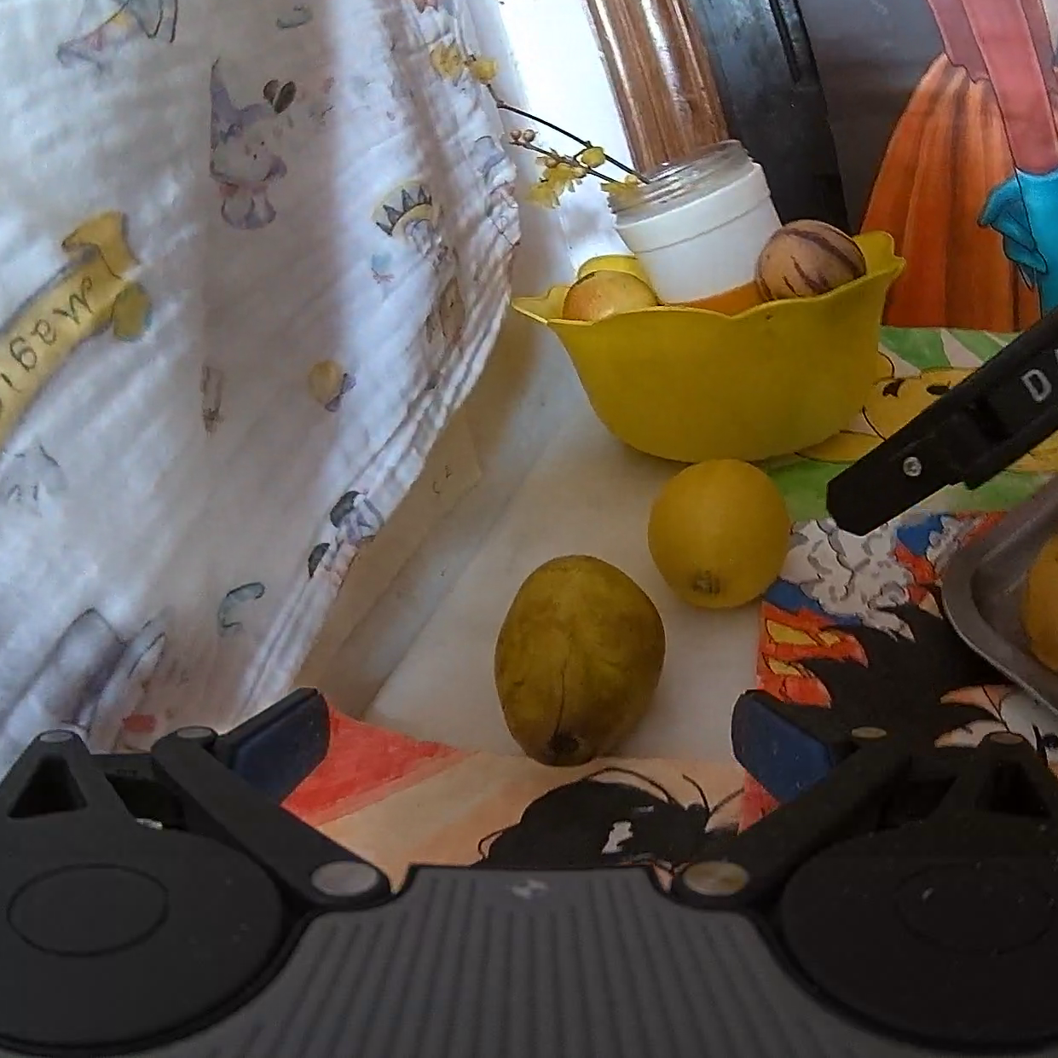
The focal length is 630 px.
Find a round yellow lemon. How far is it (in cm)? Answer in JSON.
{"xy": [719, 532], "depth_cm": 21.5}
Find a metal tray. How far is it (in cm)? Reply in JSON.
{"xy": [1002, 615], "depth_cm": 17.8}
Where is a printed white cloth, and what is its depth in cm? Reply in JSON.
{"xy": [142, 291], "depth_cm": 11.3}
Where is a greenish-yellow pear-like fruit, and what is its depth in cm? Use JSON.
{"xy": [579, 660], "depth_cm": 17.4}
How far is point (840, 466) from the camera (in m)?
0.295
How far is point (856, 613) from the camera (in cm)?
21.2
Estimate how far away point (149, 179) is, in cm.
10.9
